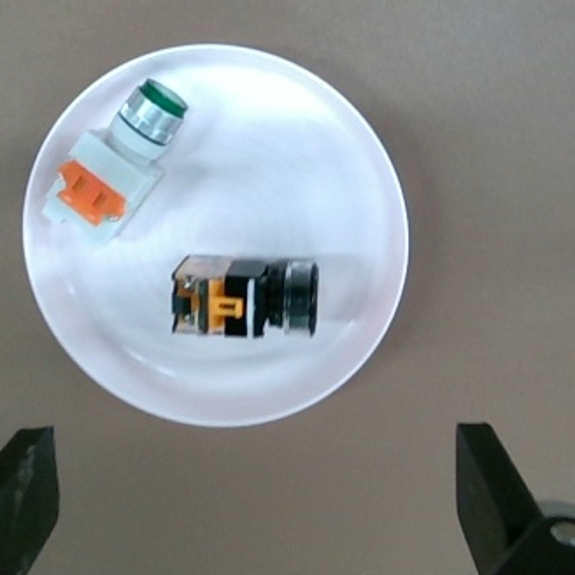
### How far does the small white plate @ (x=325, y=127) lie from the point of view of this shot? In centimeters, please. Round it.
About 32 centimeters.

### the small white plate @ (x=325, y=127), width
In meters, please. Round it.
About 0.18 meters across.

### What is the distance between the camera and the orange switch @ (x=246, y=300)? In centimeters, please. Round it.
Looks like 30 centimeters.

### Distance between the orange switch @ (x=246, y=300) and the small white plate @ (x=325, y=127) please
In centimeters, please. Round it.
They're about 9 centimeters apart.

